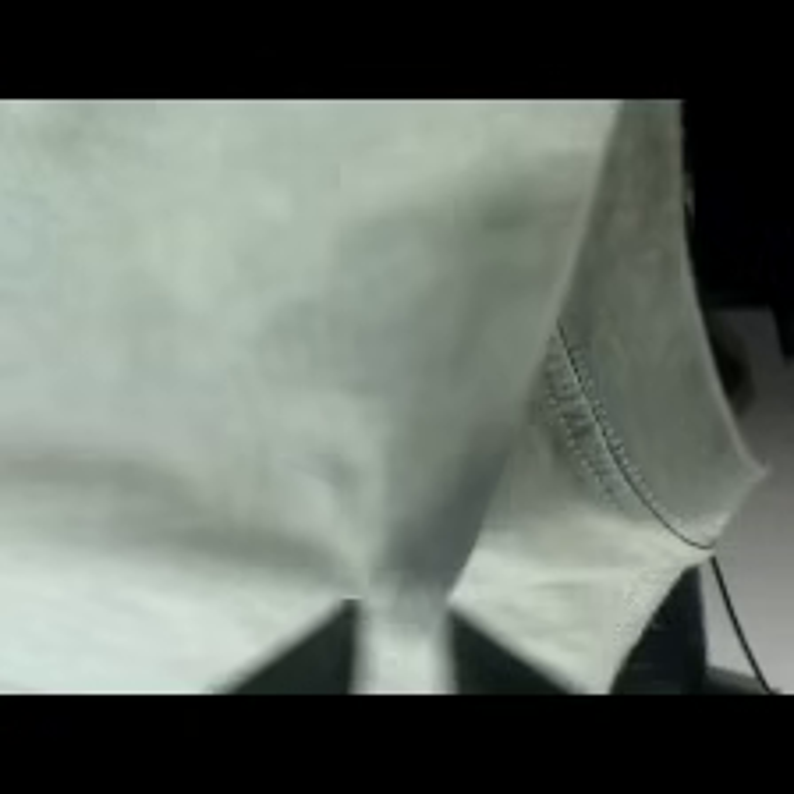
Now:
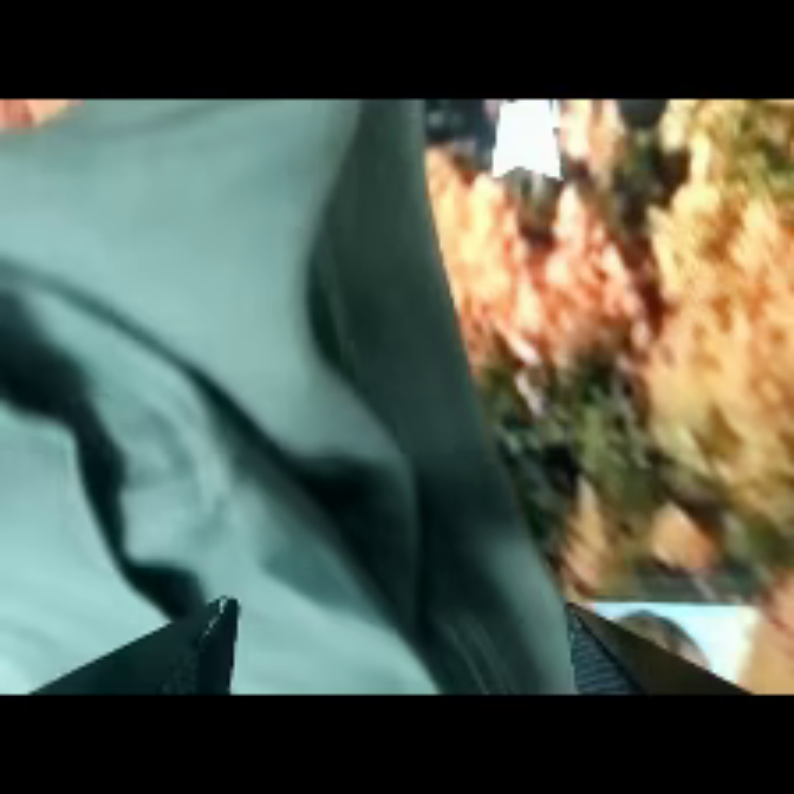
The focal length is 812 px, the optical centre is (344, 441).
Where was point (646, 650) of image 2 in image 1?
on the gripper
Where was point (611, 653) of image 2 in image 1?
on the gripper
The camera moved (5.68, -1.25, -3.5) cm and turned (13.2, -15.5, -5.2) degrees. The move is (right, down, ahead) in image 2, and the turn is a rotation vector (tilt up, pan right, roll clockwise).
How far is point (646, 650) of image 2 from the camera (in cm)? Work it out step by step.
In image 1: it moves with the camera, so can't triangulate
Depth ≈ 15.7 cm
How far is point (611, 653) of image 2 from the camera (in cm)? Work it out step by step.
In image 1: it moves with the camera, so can't triangulate
Depth ≈ 16.0 cm
